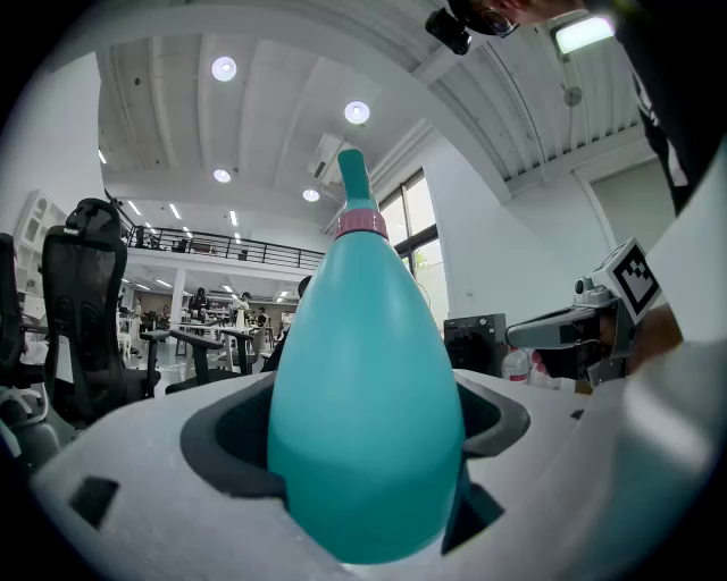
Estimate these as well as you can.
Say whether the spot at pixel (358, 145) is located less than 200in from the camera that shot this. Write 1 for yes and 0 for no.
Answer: 1
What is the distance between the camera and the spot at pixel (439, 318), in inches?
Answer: The z-distance from the camera to the spot at pixel (439, 318) is 99.4in.
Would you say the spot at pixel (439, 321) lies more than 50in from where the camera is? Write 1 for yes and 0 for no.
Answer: 1
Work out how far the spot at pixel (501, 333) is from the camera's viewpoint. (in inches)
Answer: The distance from the camera to the spot at pixel (501, 333) is 46.7in.
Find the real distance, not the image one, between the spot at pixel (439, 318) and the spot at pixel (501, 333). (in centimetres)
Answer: The distance from the spot at pixel (439, 318) to the spot at pixel (501, 333) is 134.3cm.
